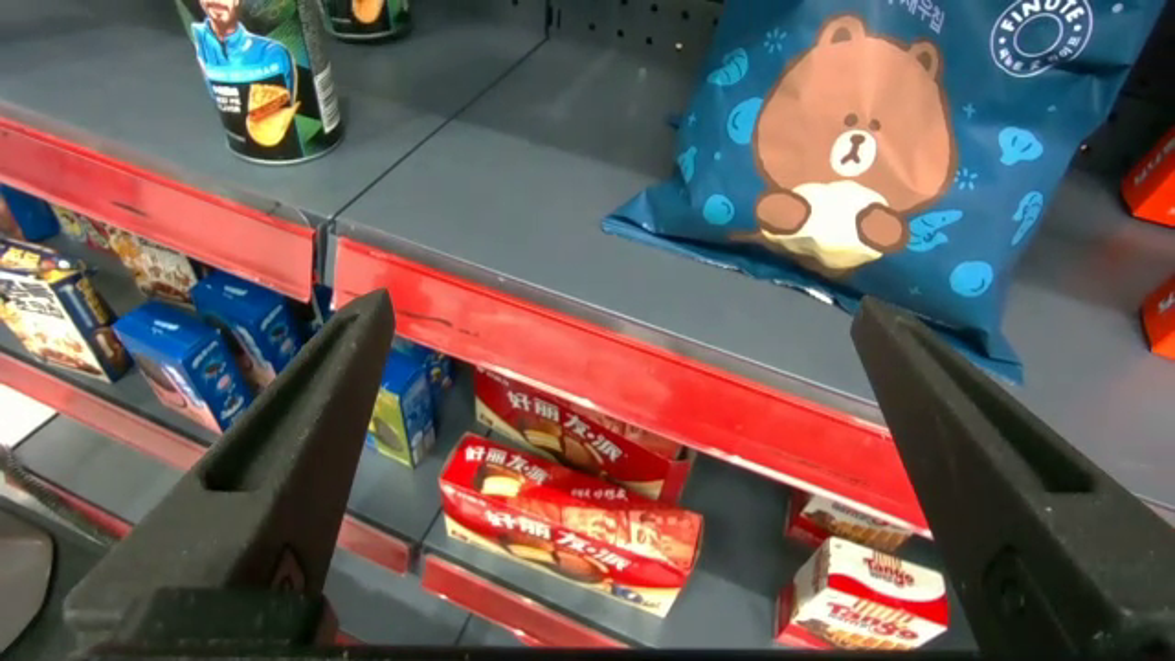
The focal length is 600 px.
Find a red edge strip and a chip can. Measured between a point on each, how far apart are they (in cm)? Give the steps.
Red edge strip: at (744, 423), depth ≈ 26.7 cm
Chip can: at (254, 35), depth ≈ 29.2 cm
Difference across the image ≈ 29.7 cm
Depth difference = 29.2 - 26.7 = 2.5 cm
Straight-line distance = √(difference across the image² + depth difference²) = √(29.7² + 2.5²) = 29.8 cm
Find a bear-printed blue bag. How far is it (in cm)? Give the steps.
Pixel: (891, 118)
Opposite edges: (708, 52), (1061, 179)
Apparent span = √((1061 - 708)² + (179 - 52)²) = 375 px
Physical span ≈ 15.9 cm
Depth = focal length × physical span / apparent span = 600 × 15.9 / 375 = 25.4 cm
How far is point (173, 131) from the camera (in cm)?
35.6
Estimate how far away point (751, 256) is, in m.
0.299
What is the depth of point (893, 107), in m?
0.239
